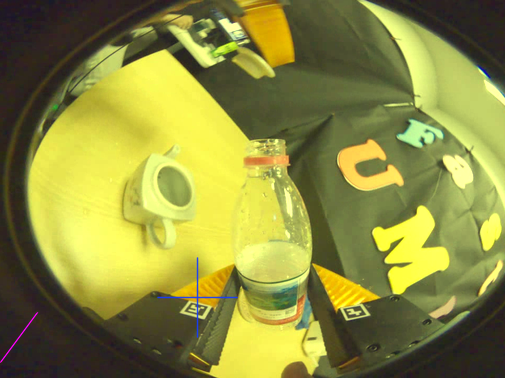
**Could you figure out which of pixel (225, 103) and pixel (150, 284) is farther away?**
pixel (225, 103)

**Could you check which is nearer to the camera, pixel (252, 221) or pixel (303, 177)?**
pixel (252, 221)

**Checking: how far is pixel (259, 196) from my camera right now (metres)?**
about 0.104 meters

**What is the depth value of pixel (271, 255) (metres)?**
about 0.098 meters

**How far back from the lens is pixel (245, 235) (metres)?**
about 0.103 meters

